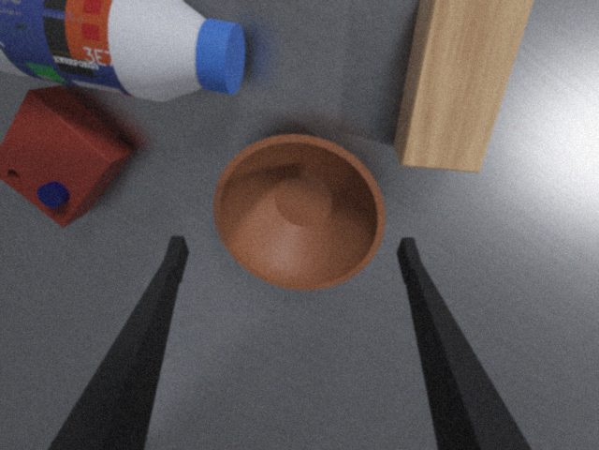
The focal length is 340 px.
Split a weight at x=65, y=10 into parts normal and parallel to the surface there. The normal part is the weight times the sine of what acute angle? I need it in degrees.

about 69 deg

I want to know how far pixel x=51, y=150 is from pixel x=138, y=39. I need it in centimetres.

about 10.2 centimetres

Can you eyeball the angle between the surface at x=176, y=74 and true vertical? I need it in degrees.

about 52 deg

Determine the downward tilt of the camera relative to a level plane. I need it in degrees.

about 61 deg

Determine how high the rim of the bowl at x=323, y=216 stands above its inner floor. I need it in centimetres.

about 2.7 centimetres

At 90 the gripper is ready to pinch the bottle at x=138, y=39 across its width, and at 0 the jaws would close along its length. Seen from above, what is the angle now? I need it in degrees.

about 8 deg

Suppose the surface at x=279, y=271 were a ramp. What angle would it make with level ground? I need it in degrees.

about 57 deg

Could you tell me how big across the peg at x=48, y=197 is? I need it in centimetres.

about 1.5 centimetres

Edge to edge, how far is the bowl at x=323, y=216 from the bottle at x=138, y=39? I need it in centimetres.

about 2.4 centimetres

